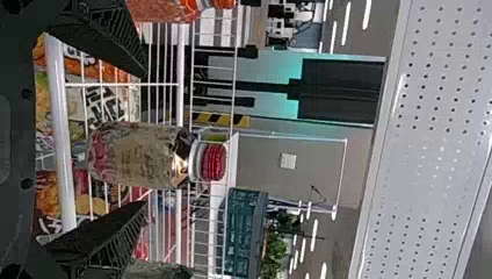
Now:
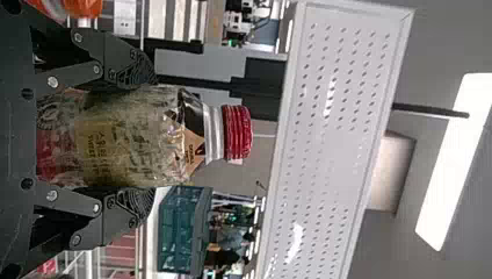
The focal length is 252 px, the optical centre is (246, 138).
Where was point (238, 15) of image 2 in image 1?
[280, 21]
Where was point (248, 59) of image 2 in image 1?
[305, 61]
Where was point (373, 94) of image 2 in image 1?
out of view
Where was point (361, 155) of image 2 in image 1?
[479, 152]
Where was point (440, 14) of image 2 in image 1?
out of view
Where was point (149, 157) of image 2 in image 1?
moved
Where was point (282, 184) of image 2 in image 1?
[381, 184]
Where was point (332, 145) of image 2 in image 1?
[441, 141]
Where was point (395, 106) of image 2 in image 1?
hidden
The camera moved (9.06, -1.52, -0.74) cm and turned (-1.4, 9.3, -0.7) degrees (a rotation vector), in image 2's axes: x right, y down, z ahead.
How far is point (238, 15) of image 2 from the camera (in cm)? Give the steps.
In image 1: (280, 21)
Lens distortion: small
With the camera's turn undone = (280, 21) rotated by (1.4, -9.3, 0.7) degrees = (241, 15)
Disparity in x = 241 − 238 = 3 px, too small to triangulate
Estimated depth ≈ 848.9 cm
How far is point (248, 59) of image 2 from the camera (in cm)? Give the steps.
In image 1: (305, 61)
Lens distortion: small
With the camera's turn undone = (305, 61) rotated by (1.4, -9.3, 0.7) degrees = (264, 57)
Disparity in x = 264 − 248 = 16 px
Pixels from centre = 264 − 246 = 18 px
Depth = (focal length × move right − pixels from centre × move ahead) / disparity = (252 × 9.06 − 18 × (-0.74)) / 16 = (2283.12 − (-13.32)) / 16 = 2296.44 / 16 = 143.5 cm
